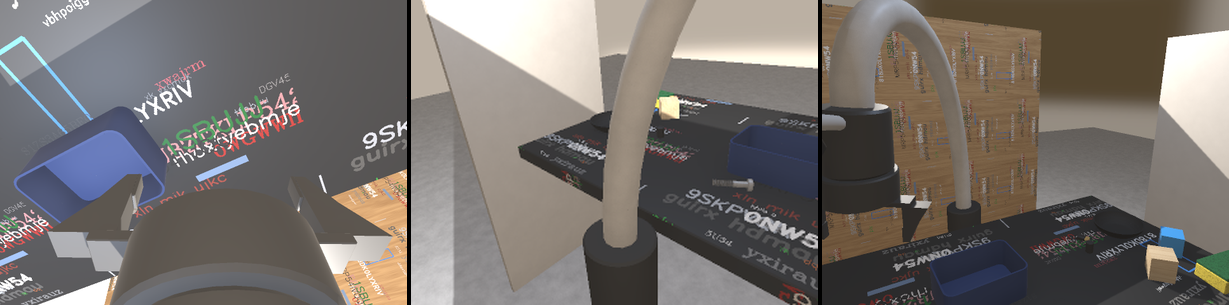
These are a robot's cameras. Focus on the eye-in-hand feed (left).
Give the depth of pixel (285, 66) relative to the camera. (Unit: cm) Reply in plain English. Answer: The depth of pixel (285, 66) is 29.1 cm.
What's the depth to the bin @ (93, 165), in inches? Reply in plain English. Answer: The bin @ (93, 165) appears at a camera distance of 13.6 in.
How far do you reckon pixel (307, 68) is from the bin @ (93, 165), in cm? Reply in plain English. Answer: Straight-line distance, pixel (307, 68) to the bin @ (93, 165): 28.1 cm.
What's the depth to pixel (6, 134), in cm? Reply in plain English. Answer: The distance from the camera to pixel (6, 134) is 31.8 cm.
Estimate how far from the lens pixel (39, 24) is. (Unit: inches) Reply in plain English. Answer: From the viewpoint of this photo, pixel (39, 24) is 10.1 in away.
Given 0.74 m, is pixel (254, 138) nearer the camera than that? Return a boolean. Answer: True
